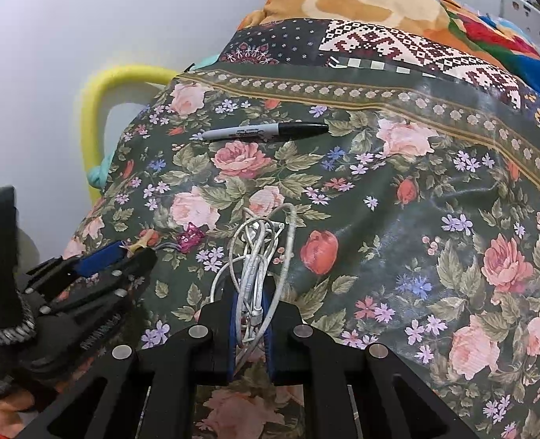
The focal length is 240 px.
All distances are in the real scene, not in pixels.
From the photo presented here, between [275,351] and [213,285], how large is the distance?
0.303ft

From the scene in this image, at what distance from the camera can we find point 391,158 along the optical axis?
0.580ft

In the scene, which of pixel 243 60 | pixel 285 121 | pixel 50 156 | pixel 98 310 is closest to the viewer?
pixel 98 310

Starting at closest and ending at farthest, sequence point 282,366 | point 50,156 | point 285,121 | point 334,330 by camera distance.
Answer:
1. point 282,366
2. point 334,330
3. point 285,121
4. point 50,156

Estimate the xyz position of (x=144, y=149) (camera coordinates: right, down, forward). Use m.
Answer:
(-0.152, -0.088, 0.263)

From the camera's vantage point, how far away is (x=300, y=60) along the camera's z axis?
0.260 m

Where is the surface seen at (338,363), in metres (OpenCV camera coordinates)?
(0.021, 0.042, 0.062)

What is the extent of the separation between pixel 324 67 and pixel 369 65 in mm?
56

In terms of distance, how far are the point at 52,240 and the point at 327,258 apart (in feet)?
3.097

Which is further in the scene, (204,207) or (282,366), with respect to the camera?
(204,207)

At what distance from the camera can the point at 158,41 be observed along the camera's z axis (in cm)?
68.7

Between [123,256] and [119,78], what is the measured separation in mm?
744

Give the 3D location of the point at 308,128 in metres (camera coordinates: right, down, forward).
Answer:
(0.039, -0.087, 0.224)

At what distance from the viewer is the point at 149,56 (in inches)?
27.25

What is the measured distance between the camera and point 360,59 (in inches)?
8.68

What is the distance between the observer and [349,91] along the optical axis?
224mm

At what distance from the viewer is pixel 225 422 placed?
127 millimetres

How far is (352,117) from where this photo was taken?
0.698 feet

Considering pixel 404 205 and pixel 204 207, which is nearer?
pixel 404 205

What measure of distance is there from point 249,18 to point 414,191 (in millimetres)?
405

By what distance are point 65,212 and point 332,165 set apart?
894 millimetres

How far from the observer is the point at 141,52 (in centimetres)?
65.6

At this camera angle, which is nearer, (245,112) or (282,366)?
(282,366)
